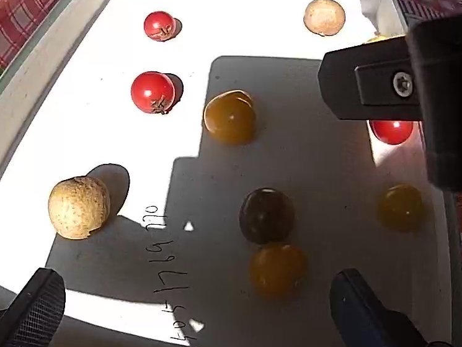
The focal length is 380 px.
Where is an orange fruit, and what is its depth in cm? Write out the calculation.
Location: (277, 269)
Edge pixels: (249, 270), (306, 270)
Span in pixels = 306 - 249 = 57 px
Real span ≈ 2.1 cm
Distance = focal length * real span / span in pixels = 380 * 2.1 / 57 = 14.0 cm
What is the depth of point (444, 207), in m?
0.135
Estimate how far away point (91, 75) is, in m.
0.210
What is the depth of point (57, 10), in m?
0.199
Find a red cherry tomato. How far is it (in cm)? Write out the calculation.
Location: (153, 90)
Edge pixels: (130, 91), (175, 93)
Span in pixels = sqrt((175 - 130)^2 + (93 - 91)^2) = 45 px
Real span ≈ 2.2 cm
Distance = focal length * real span / span in pixels = 380 * 2.2 / 45 = 18.6 cm
